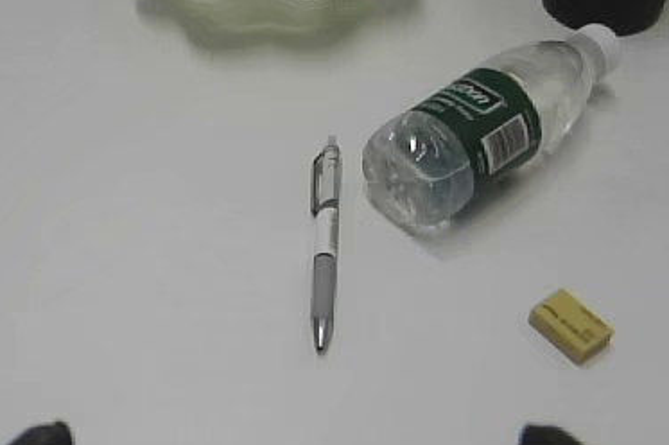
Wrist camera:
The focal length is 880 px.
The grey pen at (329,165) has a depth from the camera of 49 cm.
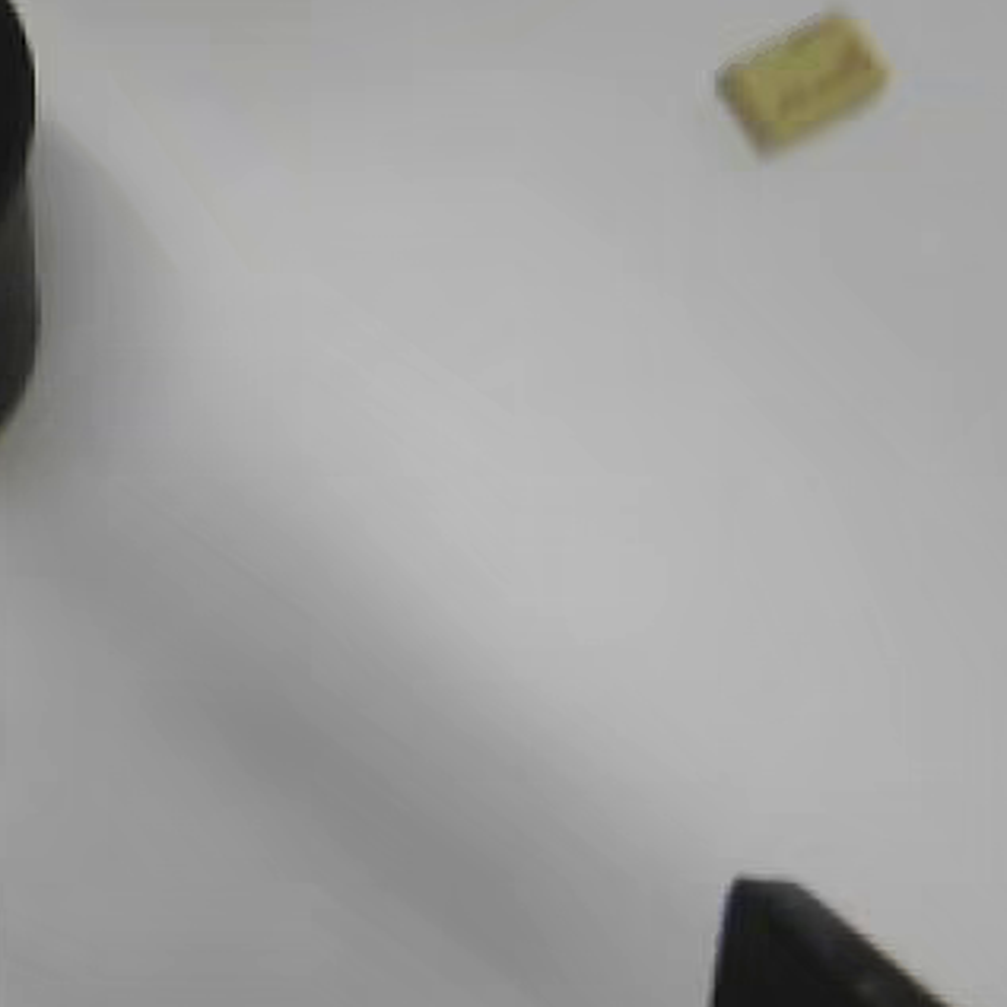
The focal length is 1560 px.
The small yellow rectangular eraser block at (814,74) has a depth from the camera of 34 cm.
